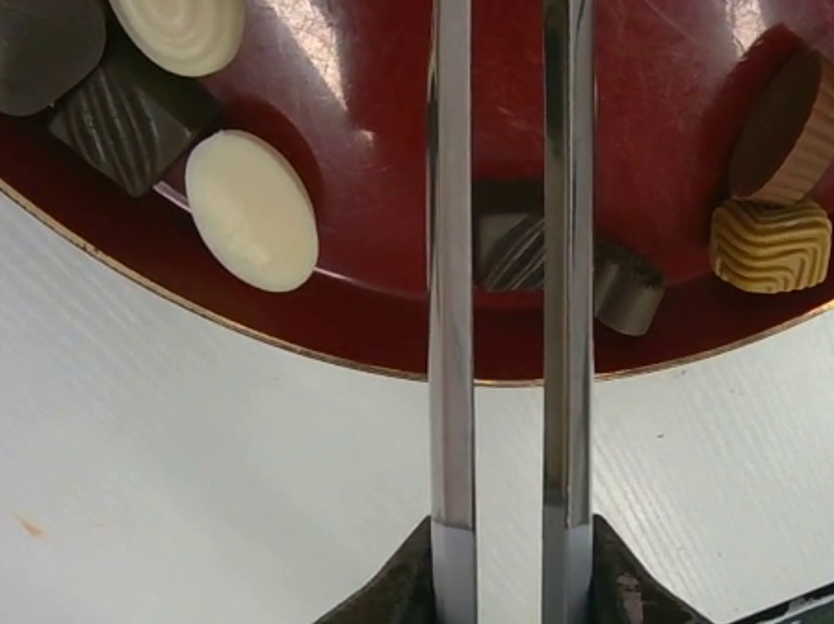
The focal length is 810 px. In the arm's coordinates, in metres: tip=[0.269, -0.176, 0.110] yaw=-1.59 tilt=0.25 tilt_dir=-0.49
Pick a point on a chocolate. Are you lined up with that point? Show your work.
Chocolate: pixel (17, 25)
Spot straight below the gripper: (480, 302)
Offset right in the picture ≈ -0.088 m
Offset up in the picture ≈ 0.072 m
Picture right, in the arm's axes = (cos(yaw), sin(yaw)) = (cos(-1.59), sin(-1.59)) = (-0.019, -1.000)
Picture up, in the arm's axes = (-sin(yaw), cos(yaw)) = (1.000, -0.019)
Move = offset right · picture right + offset up · picture up = -0.088 · (-0.019, -1.000) + 0.072 · (1.000, -0.019) = (0.074, 0.087) m
Target = tip + move = (0.269, -0.176) + (0.074, 0.087) = (0.343, -0.089) m
Length of the move = √(0.074² + 0.087²) = 0.114 m
Lined up (within 0.02 m)? 0.114 ≥ 0.02, so no
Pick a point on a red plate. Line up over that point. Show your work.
Red plate: pixel (318, 86)
Spot straight below the gripper: (480, 302)
Offset right in the picture ≈ -0.035 m
Offset up in the picture ≈ 0.053 m
Picture right, in the arm's axes = (cos(yaw), sin(yaw)) = (cos(-1.59), sin(-1.59)) = (-0.019, -1.000)
Picture up, in the arm's axes = (-sin(yaw), cos(yaw)) = (1.000, -0.019)
Move = offset right · picture right + offset up · picture up = -0.035 · (-0.019, -1.000) + 0.053 · (1.000, -0.019) = (0.054, 0.034) m
Target = tip + move = (0.269, -0.176) + (0.054, 0.034) = (0.323, -0.142) m
Length of the move = √(0.054² + 0.034²) = 0.064 m
Lined up already (within 0.02 m)? 0.064 ≥ 0.02, so no
